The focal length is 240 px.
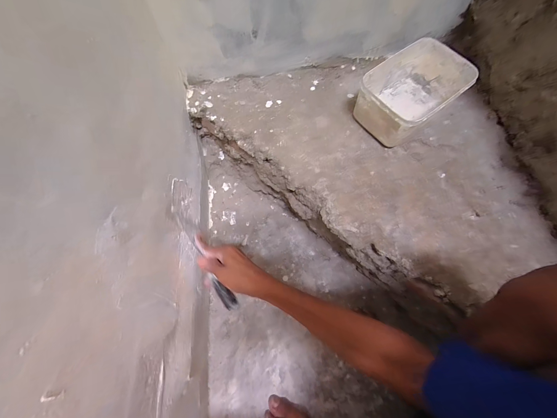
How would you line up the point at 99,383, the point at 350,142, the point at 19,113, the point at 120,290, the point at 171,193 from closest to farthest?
the point at 19,113 < the point at 99,383 < the point at 120,290 < the point at 171,193 < the point at 350,142

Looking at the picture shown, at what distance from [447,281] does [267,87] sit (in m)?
0.523

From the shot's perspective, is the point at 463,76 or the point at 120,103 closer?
the point at 120,103

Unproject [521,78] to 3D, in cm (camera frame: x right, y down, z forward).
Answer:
(42.7, -23.0, 41.4)

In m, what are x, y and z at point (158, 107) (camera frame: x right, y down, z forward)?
(-0.198, -0.167, 0.389)

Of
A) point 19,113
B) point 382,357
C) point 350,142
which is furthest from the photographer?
point 350,142

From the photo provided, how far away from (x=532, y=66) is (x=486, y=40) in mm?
139

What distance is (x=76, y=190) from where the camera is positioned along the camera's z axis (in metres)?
0.213

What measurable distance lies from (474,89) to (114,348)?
754 mm

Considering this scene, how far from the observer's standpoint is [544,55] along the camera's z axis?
1.230 feet

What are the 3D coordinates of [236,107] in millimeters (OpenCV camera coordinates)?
(-93, -222, 516)

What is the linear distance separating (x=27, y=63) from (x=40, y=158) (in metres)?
0.069

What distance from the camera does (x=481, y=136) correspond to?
1.540 ft

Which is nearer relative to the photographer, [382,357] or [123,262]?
[123,262]

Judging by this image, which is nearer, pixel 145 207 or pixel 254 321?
pixel 145 207

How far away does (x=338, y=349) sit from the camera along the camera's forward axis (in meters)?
0.330

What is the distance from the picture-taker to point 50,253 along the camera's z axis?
186 mm

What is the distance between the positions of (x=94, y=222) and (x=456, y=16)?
0.771m

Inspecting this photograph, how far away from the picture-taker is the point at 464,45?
53.1 centimetres

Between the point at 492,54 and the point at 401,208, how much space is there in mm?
368

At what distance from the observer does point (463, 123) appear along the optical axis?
48.5 centimetres

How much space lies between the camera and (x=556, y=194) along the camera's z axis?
1.335 ft

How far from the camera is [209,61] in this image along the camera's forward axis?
0.501m
